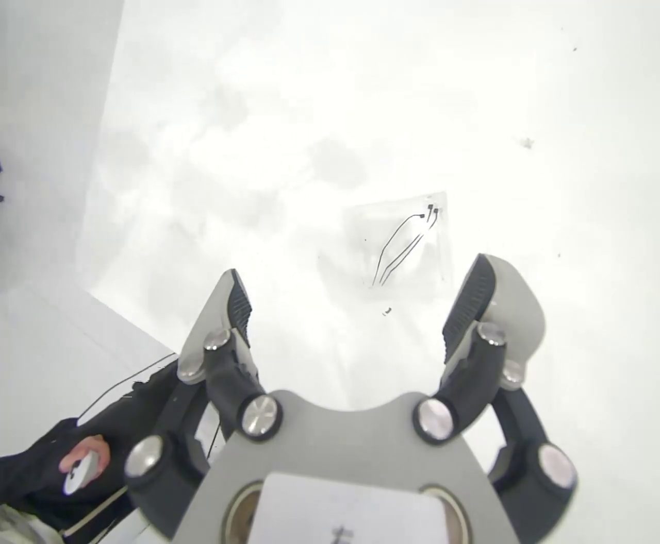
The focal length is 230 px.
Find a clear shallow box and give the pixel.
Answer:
(360, 221)

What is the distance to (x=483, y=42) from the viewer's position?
0.213m

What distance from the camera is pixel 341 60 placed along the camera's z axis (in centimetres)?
24.4

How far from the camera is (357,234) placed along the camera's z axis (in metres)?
0.254

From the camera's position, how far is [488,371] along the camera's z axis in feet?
0.219

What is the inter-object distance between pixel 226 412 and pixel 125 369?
6.741ft

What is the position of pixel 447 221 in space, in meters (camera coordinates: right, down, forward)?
(0.099, -0.033, 0.232)

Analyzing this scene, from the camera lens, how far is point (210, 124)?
0.286m

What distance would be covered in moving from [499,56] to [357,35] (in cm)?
14.1

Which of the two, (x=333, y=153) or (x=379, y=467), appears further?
(x=333, y=153)

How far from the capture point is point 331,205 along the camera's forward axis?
258 millimetres

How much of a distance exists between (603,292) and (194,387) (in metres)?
0.309

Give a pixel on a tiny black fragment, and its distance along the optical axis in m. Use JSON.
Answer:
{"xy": [387, 311], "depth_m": 0.253}

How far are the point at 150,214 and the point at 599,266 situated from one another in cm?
51.6

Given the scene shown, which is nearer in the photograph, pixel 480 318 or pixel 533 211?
pixel 480 318

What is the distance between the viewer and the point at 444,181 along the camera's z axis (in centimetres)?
22.9

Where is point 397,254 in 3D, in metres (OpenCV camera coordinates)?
(0.051, 0.000, 0.245)

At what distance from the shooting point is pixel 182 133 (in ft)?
0.972

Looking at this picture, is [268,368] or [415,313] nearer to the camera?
[415,313]
